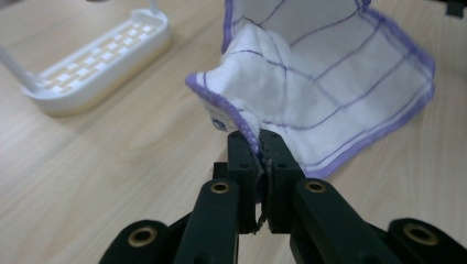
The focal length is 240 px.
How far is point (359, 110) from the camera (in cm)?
22.2
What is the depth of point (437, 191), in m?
0.180
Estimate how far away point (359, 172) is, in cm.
19.0
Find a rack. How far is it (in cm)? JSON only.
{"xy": [94, 66], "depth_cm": 24.9}
